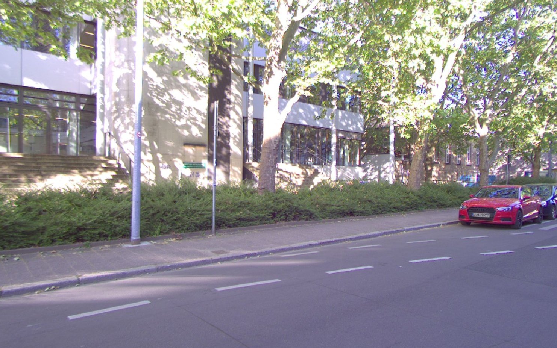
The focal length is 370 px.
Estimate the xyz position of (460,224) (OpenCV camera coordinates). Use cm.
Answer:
(643, 170, 1342)

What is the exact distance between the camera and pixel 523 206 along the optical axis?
1265 cm

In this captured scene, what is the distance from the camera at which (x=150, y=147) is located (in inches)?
650

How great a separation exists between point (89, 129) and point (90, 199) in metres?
14.4

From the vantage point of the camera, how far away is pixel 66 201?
26.2ft

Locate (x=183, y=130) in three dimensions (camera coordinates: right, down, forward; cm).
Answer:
(-450, -198, 1759)

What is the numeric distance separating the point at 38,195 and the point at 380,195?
1192cm

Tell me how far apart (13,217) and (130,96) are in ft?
34.1

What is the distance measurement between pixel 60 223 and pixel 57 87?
44.6 feet

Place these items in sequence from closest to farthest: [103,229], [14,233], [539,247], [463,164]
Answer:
[14,233], [103,229], [539,247], [463,164]

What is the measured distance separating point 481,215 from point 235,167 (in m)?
11.5

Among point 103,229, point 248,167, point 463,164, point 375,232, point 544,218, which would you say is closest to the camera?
point 103,229

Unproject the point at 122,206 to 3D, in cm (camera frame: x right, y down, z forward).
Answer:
(-359, 73, 845)

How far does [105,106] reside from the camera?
17.2 meters

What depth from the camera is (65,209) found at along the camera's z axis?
7741 millimetres

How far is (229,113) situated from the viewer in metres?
19.3

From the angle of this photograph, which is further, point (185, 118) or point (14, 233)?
point (185, 118)

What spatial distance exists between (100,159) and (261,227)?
896cm

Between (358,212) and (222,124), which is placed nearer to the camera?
(358,212)

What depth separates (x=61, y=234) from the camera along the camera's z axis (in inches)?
283

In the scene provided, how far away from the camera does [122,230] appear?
7960 millimetres

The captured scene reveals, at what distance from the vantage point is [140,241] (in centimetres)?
794
